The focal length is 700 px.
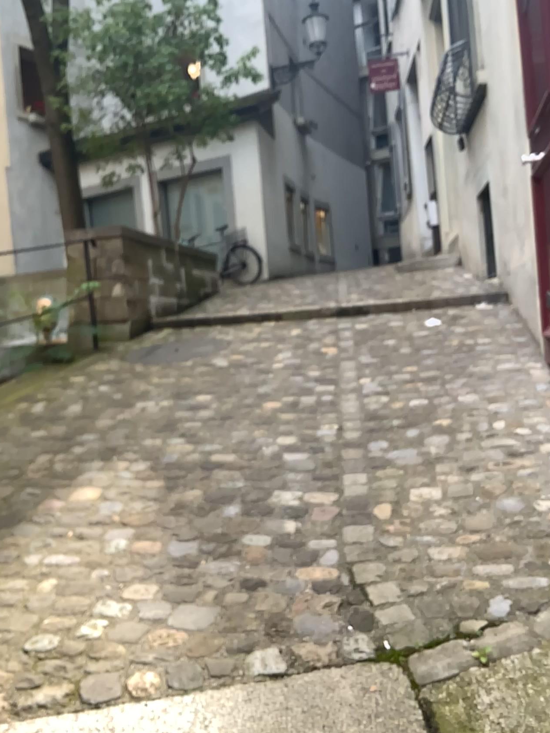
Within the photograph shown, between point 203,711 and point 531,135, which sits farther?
point 531,135

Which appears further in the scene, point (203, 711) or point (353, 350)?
point (353, 350)

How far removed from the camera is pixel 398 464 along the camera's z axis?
2.52m

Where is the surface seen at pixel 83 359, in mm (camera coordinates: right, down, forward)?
(-1303, -45, 4775)

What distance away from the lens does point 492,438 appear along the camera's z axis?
2.60 m

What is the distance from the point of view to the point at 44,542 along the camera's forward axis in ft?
7.28

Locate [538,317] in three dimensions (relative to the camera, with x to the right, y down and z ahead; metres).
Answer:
(1.22, -0.23, 3.26)

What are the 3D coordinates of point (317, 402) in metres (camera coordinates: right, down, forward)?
(0.20, 0.17, 3.32)

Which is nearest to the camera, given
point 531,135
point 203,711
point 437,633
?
point 203,711

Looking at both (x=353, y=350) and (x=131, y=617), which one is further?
(x=353, y=350)

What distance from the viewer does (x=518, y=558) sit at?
181cm

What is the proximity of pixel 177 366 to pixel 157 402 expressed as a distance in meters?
0.72

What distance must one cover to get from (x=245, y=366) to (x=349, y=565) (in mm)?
2271

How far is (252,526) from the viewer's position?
2.21 metres

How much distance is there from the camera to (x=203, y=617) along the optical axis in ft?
5.72

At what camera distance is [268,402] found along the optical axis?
3388mm

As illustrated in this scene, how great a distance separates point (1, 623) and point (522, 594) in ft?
4.19

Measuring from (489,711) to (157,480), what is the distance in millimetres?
1527

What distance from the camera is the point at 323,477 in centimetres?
250

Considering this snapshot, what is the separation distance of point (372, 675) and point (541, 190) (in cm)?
208

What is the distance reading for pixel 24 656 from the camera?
1633 millimetres

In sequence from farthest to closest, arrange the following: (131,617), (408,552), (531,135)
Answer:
(531,135) → (408,552) → (131,617)

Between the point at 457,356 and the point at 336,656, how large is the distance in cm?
251
